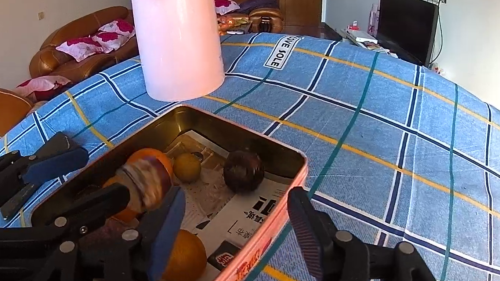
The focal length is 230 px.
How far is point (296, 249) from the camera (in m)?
0.152
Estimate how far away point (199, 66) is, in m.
0.322
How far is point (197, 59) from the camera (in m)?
0.314
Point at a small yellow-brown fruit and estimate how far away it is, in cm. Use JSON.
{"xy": [186, 165], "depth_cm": 20.1}
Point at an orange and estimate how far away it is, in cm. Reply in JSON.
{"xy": [186, 265], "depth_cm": 12.1}
